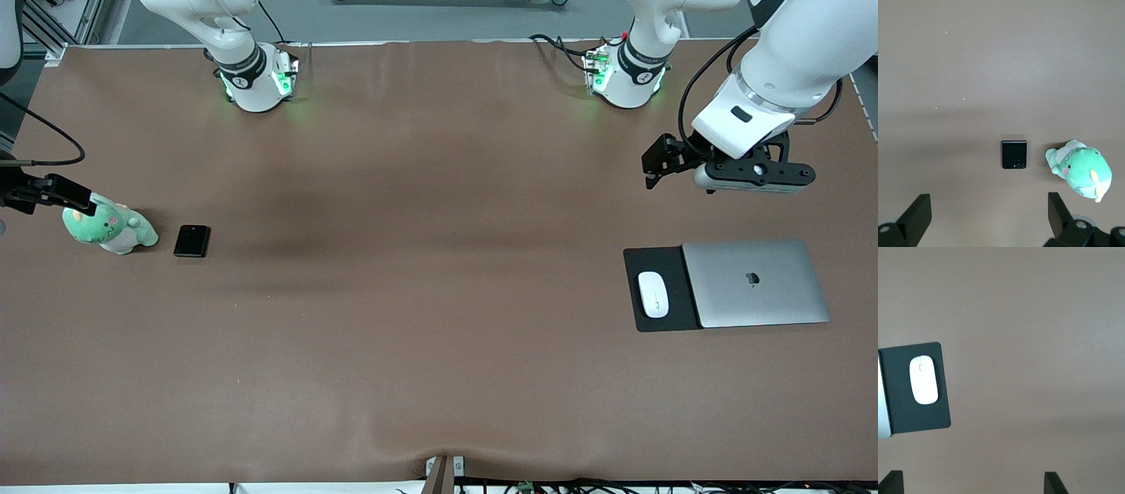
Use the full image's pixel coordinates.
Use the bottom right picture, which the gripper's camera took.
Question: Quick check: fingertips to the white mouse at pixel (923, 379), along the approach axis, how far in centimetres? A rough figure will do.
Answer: Looks like 40 cm.

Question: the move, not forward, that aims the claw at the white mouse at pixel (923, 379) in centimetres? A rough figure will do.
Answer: Shift 14 cm to the left and 6 cm up.

